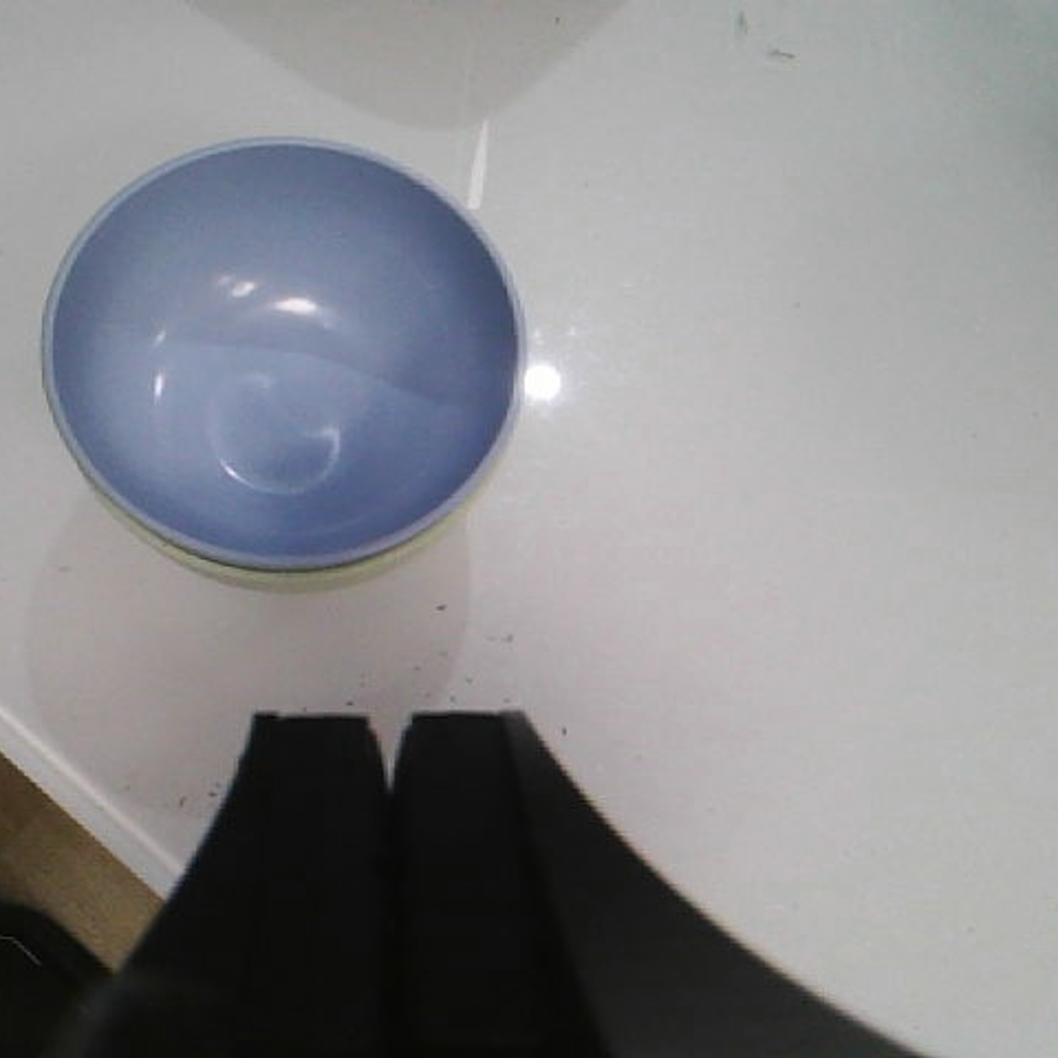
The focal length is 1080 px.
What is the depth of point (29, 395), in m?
0.378
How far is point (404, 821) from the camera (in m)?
0.098
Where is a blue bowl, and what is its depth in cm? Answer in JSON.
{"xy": [285, 336], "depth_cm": 36.2}
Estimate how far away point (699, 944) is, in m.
0.080
